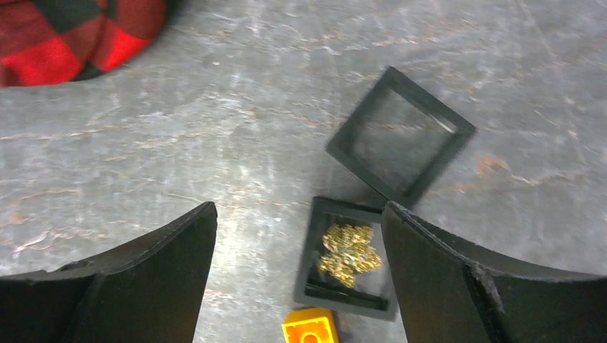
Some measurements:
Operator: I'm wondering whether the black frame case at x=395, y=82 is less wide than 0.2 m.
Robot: Yes.
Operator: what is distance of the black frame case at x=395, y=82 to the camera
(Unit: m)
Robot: Depth: 0.208 m.
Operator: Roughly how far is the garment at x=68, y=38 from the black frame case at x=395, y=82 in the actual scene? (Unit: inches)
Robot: Approximately 9.3 in.
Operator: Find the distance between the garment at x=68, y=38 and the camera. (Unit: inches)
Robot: 8.8 in from the camera.
